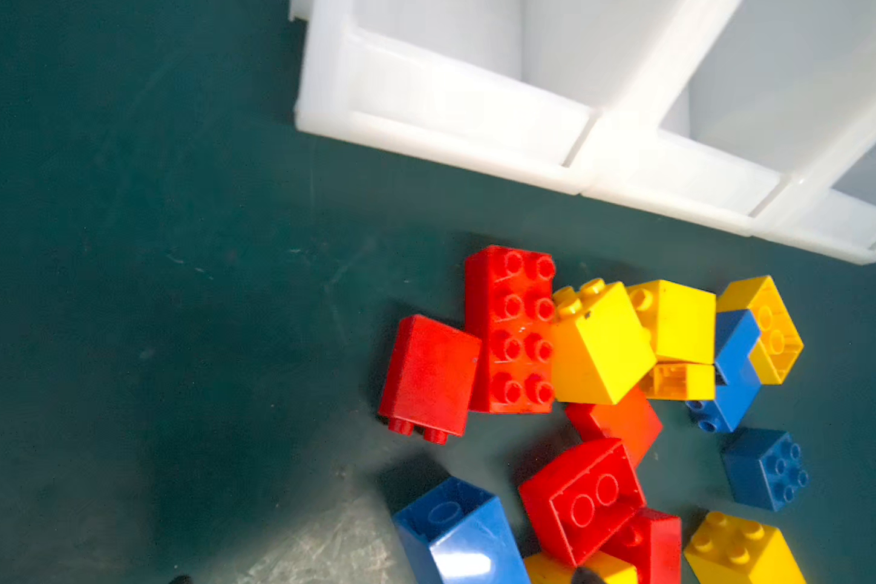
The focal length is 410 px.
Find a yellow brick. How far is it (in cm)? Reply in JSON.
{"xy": [675, 310], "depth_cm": 18.4}
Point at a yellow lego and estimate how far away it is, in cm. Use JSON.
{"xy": [740, 557], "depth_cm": 20.3}
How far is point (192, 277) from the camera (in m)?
0.140
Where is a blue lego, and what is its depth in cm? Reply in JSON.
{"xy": [454, 529], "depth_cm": 13.9}
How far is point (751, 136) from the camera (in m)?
0.206
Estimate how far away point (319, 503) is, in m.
0.153
